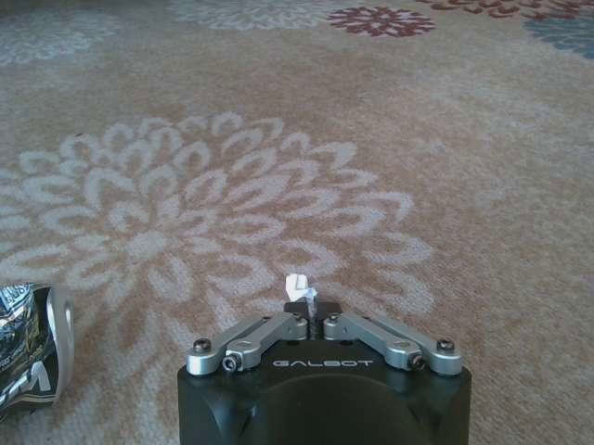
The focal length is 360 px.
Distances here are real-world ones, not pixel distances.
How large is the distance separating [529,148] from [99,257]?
43.5 centimetres

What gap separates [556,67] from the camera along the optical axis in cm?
54.7

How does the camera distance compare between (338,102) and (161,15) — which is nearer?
(338,102)

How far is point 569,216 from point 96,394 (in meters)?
0.38

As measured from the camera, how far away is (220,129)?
0.42 meters

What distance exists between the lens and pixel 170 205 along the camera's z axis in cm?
32.7

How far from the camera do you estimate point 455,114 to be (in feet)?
1.46

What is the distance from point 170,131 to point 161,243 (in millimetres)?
182

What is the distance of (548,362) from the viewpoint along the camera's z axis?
0.721ft

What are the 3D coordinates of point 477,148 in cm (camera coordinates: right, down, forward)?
(20.0, -8.3, 39.1)

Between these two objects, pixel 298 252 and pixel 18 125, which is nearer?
pixel 298 252

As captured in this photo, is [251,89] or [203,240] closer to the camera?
[203,240]

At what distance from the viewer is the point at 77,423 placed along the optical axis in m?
0.20

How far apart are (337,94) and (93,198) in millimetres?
327

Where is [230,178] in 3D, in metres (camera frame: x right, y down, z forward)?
(-0.060, -0.046, 0.355)

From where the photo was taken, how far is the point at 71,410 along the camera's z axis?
202mm

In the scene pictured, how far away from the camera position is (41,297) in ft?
0.64

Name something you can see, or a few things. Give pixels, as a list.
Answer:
- tiny white scrap [299,287]
